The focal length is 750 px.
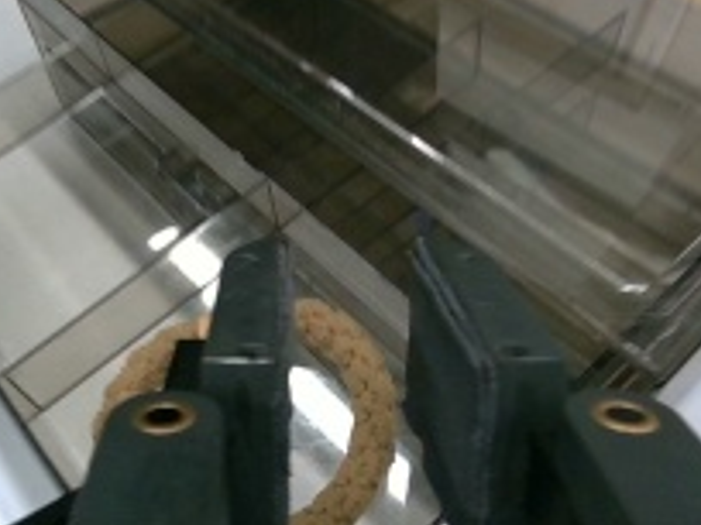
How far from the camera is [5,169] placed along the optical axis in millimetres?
287

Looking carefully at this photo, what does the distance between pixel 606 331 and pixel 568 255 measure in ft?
0.041

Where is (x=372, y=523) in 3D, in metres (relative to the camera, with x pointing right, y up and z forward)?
(0.006, -0.070, 0.203)

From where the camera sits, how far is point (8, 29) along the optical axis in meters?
0.262

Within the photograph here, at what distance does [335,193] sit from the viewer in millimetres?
151

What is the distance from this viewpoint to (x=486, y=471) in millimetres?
79

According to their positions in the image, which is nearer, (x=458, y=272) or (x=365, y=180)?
(x=458, y=272)

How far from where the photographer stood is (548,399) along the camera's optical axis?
0.077m

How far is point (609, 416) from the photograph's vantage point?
0.073m

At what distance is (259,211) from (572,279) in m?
0.081

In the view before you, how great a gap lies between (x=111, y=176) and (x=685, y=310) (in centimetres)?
22.4

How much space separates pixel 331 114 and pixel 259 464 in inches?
3.23

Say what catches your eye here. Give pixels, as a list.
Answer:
- cork ring [317, 440]
- smoky clear compartment box [520, 97]

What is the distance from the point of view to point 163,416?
0.233 feet

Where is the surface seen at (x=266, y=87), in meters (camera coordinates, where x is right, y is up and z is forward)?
(-0.017, 0.035, 0.149)

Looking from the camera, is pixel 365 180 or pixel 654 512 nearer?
pixel 654 512

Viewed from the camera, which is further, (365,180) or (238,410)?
(365,180)

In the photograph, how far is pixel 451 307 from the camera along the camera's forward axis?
3.45 inches
